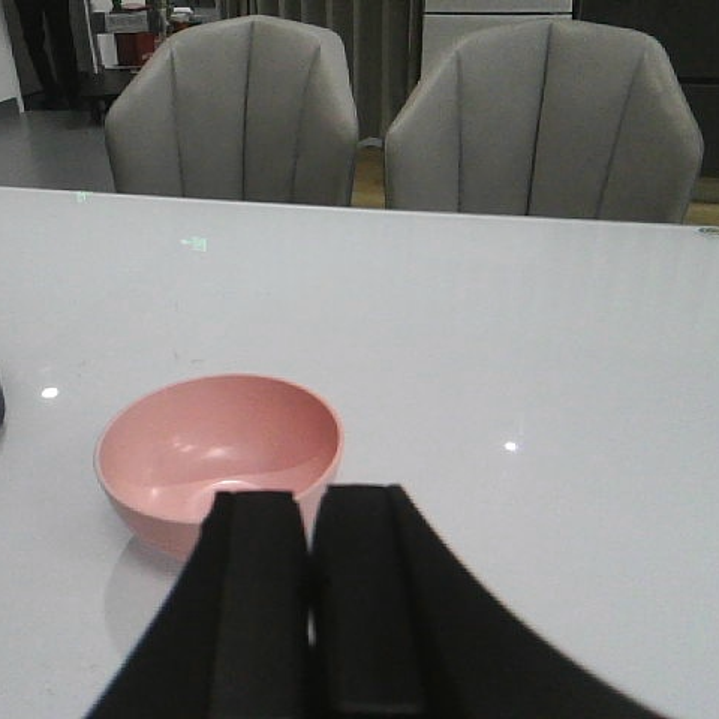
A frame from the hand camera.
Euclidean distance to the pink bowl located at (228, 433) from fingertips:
34.7 centimetres
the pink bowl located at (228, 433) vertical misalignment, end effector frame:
down 14.4 centimetres
